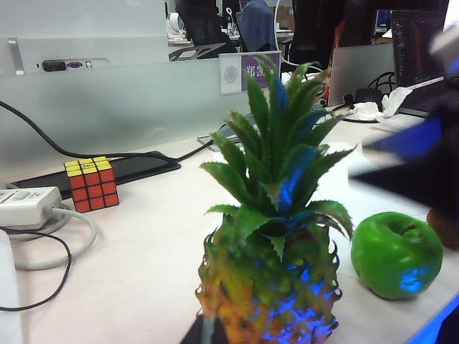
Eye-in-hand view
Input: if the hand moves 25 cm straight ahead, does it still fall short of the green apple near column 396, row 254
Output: nope
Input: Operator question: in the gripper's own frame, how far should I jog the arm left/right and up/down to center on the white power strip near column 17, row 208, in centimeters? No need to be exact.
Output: 26 cm left, 15 cm down
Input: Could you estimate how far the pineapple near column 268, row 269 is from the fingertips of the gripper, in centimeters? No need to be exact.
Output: 11 cm
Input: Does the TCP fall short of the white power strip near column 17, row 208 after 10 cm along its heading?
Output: yep
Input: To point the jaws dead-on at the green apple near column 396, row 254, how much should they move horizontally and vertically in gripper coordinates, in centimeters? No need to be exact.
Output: 14 cm right, 12 cm down
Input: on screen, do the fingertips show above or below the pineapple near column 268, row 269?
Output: below
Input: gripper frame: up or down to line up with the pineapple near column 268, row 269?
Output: down
